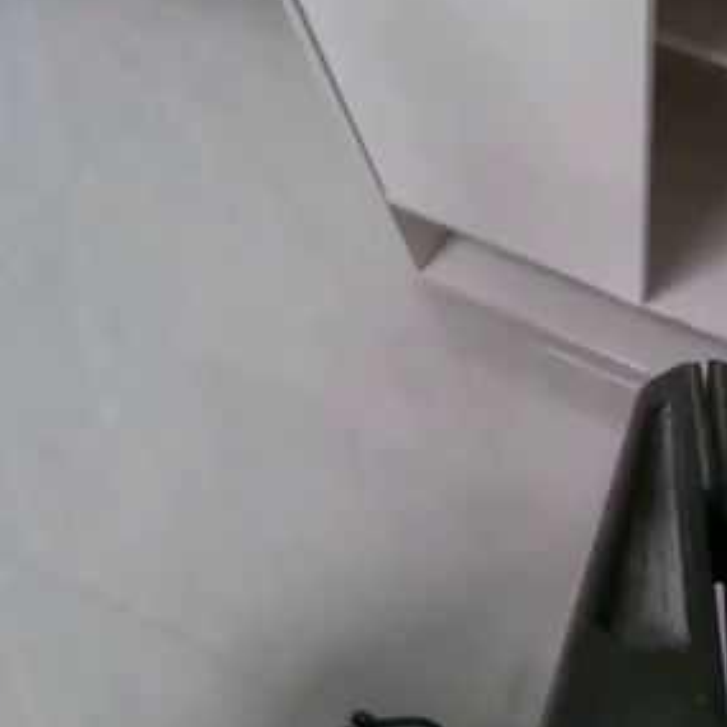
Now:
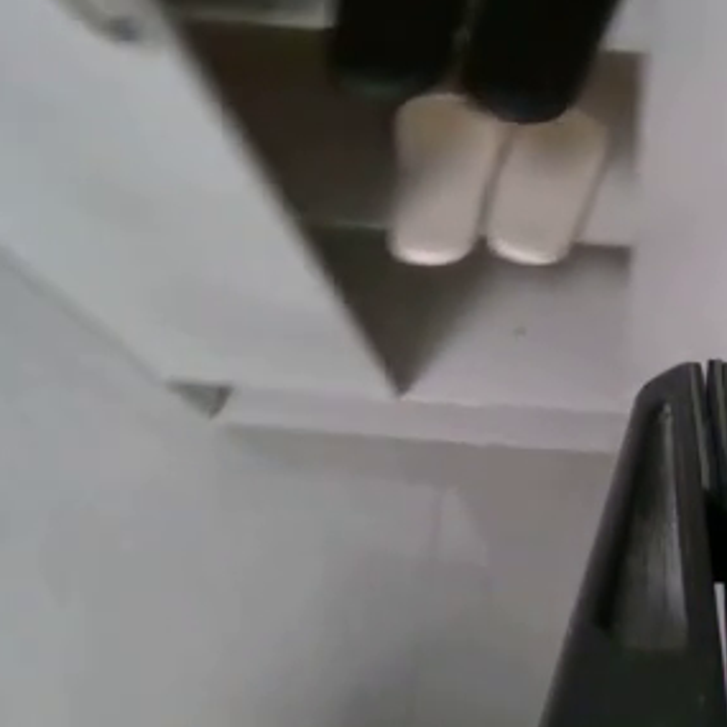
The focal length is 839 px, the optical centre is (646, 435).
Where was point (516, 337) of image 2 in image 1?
out of view
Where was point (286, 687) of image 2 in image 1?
[416, 576]
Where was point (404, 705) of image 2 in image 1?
[534, 644]
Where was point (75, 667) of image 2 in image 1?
[213, 473]
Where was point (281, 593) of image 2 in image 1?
[444, 472]
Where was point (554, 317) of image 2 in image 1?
out of view
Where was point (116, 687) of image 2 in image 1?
[245, 509]
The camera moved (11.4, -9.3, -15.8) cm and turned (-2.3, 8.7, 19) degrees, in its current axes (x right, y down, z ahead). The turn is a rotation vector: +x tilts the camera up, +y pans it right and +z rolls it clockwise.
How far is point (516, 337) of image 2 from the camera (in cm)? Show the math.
Match in image 1: out of view, so can't triangulate
Depth ≈ 93.0 cm
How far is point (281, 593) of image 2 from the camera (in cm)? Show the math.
Match in image 1: (444, 472)
Lens distortion: small
Without the rotation = (444, 472) rotated by (2.3, -8.7, -19) degrees = (325, 528)
Disparity in y = 528 - 593 = -65 px
Pixels from centre = 528 - 435 = 93 px
Depth = (focal length × move down - pixels from centre × move ahead) / disparity = (839 × (-9.3) - 93 × (-15.8)) / (-65) = (-7802.7 - (-1469.4)) / (-65) = -6333.3 / (-65) = 97.4 cm
